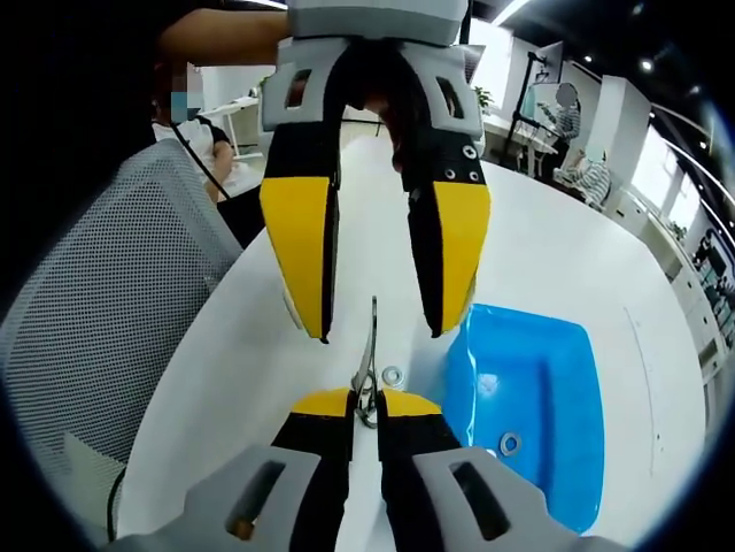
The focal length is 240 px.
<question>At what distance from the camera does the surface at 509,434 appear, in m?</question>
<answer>That's 0.130 m.</answer>
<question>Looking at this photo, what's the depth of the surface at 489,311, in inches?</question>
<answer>I'd estimate 5.8 in.</answer>
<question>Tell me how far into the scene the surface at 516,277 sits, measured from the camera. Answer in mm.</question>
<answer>Roughly 250 mm from the viewpoint.</answer>
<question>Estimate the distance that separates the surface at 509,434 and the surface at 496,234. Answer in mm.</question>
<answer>approx 264 mm</answer>
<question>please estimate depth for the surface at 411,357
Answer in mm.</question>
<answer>It's about 178 mm away.</answer>
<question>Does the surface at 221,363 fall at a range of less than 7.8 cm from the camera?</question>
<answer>Nope</answer>
